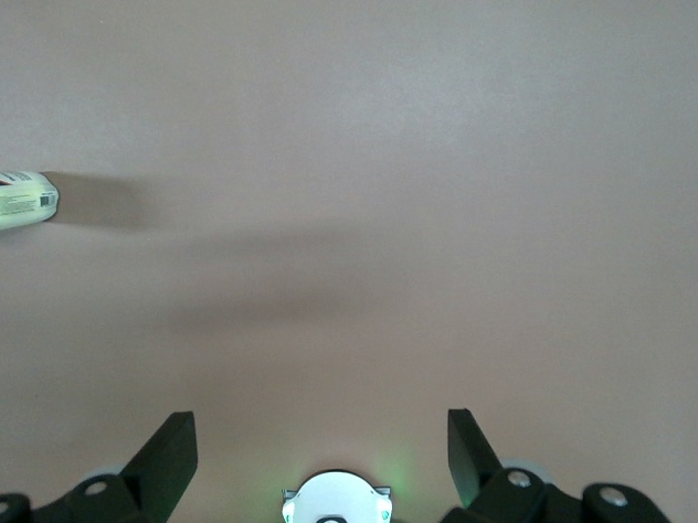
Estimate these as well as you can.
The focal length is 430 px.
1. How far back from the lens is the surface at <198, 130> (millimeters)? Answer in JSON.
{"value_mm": 594}
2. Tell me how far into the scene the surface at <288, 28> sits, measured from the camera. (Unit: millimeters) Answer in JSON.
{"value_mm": 560}
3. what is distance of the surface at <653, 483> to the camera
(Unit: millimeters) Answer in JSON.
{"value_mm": 717}
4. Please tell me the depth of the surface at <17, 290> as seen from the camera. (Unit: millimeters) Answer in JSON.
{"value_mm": 657}
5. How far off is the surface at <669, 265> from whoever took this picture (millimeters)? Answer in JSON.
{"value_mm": 626}
